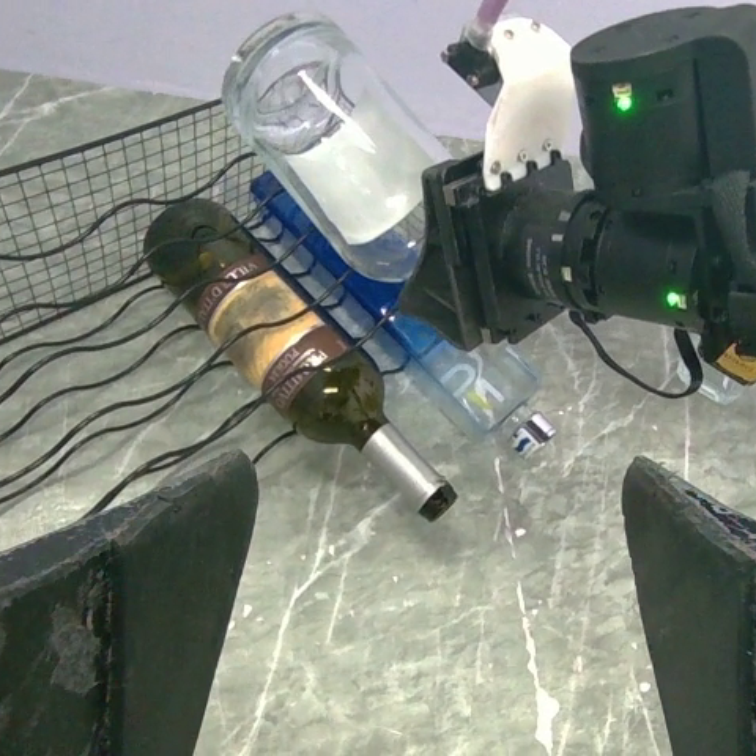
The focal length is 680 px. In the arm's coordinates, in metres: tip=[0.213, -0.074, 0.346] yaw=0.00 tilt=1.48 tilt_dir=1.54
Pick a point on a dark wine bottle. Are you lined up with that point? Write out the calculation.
Dark wine bottle: pixel (293, 358)
Where the gripper would land if lowered straight down: (284, 697)
Offset right in the picture ≈ -0.032 m
Offset up in the picture ≈ 0.196 m
Picture right, in the arm's axes = (cos(yaw), sin(yaw)) = (cos(0.00), sin(0.00)) = (1.000, 0.000)
Picture up, in the arm's axes = (-sin(yaw), cos(yaw)) = (0.000, 1.000)
Move = offset right × picture right + offset up × picture up = -0.032 × (1.000, 0.000) + 0.196 × (0.000, 1.000) = (-0.032, 0.196) m
New position = tip + move = (0.213, -0.074) + (-0.032, 0.196) = (0.181, 0.122) m
Length of the move = √((-0.032)² + 0.196²) = 0.199 m
Lined up (within 0.02 m)? 0.199 ≥ 0.02, so no
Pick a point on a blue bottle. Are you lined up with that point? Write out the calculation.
Blue bottle: pixel (479, 385)
Where the gripper would land if lowered straight down: (284, 697)
Offset right in the picture ≈ 0.102 m
Offset up in the picture ≈ 0.209 m
Picture right, in the arm's axes = (cos(yaw), sin(yaw)) = (cos(0.00), sin(0.00)) = (1.000, 0.000)
Picture up, in the arm's axes = (-sin(yaw), cos(yaw)) = (0.000, 1.000)
Move = offset right × picture right + offset up × picture up = 0.102 × (1.000, 0.000) + 0.209 × (0.000, 1.000) = (0.102, 0.209) m
New position = tip + move = (0.213, -0.074) + (0.102, 0.209) = (0.315, 0.135) m
Length of the move = √(0.102² + 0.209²) = 0.233 m
Lined up (within 0.02 m)? 0.233 ≥ 0.02, so no
